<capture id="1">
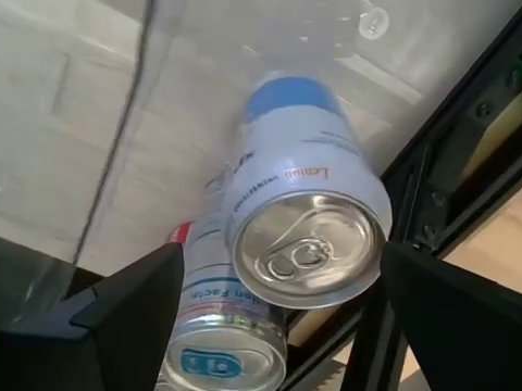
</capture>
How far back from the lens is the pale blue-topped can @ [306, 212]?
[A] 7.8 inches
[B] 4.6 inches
B
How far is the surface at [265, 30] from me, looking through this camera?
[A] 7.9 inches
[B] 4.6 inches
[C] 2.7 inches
A
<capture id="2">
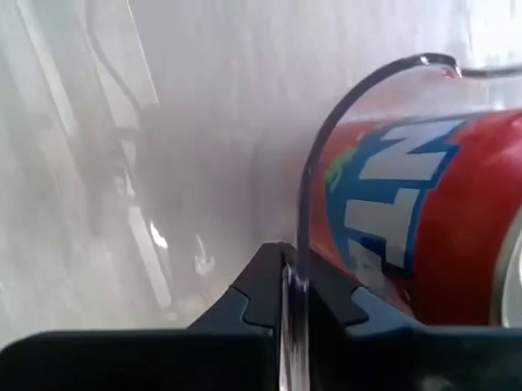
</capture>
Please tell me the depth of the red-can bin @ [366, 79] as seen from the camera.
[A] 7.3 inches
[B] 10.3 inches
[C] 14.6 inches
A
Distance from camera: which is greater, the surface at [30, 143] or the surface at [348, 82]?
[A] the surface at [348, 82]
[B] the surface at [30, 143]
A
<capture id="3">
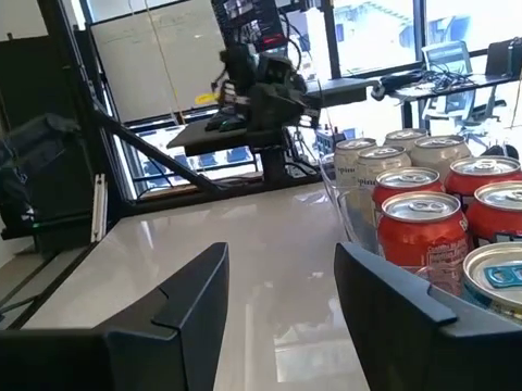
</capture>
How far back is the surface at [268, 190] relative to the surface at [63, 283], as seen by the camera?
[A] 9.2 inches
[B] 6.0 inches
A
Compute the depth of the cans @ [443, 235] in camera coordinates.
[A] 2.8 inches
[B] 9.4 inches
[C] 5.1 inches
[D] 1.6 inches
B
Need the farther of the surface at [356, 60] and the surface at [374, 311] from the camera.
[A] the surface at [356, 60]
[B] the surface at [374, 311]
A
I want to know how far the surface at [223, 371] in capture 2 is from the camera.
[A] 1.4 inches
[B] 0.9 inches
A
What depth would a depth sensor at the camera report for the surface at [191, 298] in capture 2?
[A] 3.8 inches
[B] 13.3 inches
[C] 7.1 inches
C
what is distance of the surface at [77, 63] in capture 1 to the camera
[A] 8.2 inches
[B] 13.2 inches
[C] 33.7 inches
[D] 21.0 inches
A
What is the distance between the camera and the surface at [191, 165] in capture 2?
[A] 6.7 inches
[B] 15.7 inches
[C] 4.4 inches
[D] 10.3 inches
A
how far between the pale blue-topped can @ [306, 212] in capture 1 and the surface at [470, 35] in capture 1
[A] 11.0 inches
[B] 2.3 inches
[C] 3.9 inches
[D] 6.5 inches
D
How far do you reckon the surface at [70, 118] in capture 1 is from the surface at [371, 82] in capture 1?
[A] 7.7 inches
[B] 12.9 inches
A
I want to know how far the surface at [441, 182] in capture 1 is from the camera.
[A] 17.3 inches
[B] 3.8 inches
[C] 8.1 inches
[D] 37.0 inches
C
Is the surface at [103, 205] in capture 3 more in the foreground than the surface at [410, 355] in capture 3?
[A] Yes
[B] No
B
